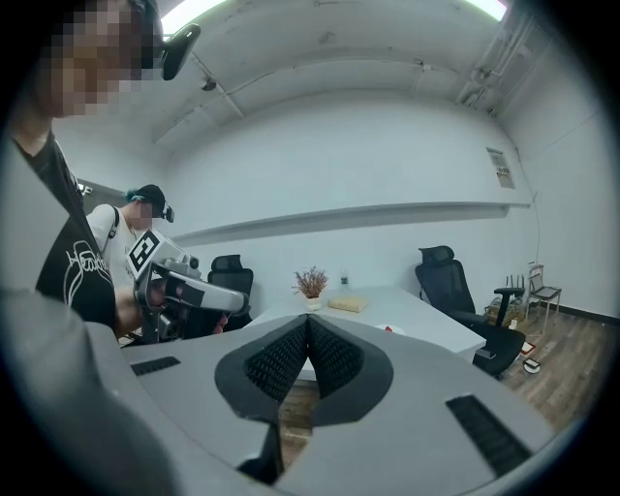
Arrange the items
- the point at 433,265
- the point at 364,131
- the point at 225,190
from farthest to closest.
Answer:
the point at 225,190 > the point at 364,131 > the point at 433,265

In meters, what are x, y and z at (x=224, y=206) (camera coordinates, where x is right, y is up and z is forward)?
(-0.962, 0.436, 1.459)

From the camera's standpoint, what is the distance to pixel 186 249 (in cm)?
172.3

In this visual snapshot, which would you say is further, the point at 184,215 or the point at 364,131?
the point at 184,215

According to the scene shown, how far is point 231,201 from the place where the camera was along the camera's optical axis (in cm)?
144.5

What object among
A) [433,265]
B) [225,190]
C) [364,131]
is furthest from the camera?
[225,190]

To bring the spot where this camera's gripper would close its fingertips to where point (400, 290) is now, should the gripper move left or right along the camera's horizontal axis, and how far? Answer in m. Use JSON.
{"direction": "right", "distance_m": 0.740}

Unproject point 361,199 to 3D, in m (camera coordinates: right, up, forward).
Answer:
(0.443, 0.409, 1.200)

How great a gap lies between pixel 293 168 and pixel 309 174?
0.626 feet

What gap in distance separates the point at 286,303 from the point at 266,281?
0.515 metres

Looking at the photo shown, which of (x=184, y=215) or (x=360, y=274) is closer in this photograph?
(x=360, y=274)

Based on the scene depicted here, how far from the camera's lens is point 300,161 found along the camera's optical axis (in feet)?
4.331

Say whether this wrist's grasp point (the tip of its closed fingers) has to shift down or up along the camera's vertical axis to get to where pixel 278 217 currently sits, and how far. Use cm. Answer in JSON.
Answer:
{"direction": "up", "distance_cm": 32.3}

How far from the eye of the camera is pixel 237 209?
4.661 ft

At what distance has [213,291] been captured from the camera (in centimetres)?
15.2

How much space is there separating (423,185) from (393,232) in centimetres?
53.0

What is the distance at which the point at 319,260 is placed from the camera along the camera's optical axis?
4.560ft

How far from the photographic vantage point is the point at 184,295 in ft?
0.461

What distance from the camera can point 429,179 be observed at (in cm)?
109.0

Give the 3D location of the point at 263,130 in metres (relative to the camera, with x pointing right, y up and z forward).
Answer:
(-0.556, 1.376, 1.427)

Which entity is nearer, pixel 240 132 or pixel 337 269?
pixel 337 269

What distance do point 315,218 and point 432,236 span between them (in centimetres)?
119.4

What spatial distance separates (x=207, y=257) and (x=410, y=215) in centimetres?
235.6

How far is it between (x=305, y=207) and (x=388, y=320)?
3.477 feet

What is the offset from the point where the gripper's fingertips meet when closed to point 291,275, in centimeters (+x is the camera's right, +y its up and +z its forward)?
(-19.0, -24.2, 132.4)

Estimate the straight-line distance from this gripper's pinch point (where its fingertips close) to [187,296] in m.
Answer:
0.147

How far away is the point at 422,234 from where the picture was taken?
4.017 ft
